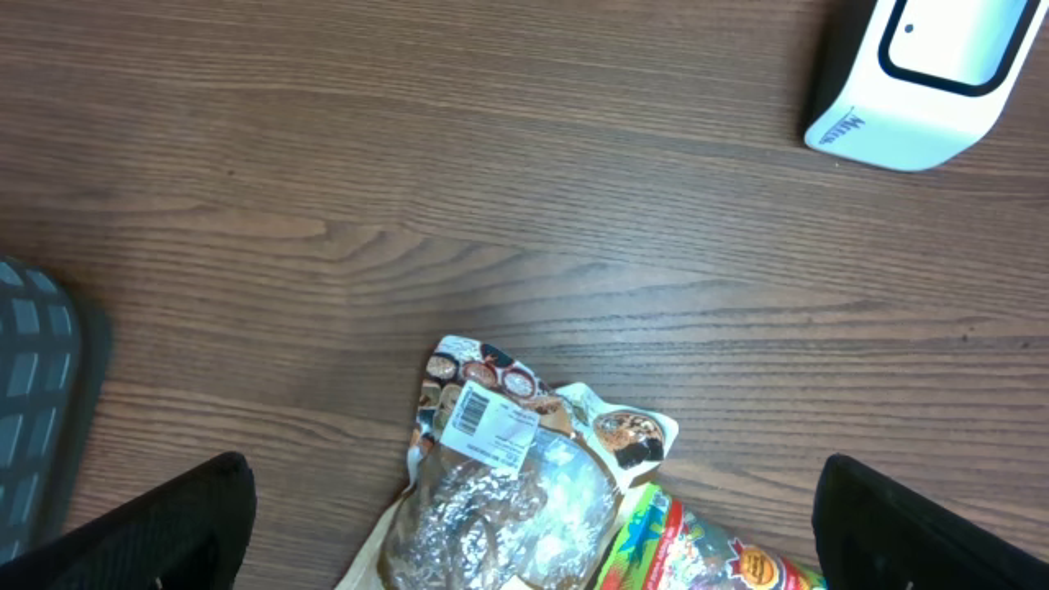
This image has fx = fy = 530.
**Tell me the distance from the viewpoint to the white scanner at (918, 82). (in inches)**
About 11.7 in.

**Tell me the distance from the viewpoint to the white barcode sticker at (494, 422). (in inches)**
About 12.1 in.

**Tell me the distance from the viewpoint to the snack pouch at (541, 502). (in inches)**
About 11.9 in.

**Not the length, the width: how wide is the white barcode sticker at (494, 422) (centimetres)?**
About 4.9 cm.

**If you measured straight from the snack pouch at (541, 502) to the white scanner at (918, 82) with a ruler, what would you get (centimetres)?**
About 31.8 cm.

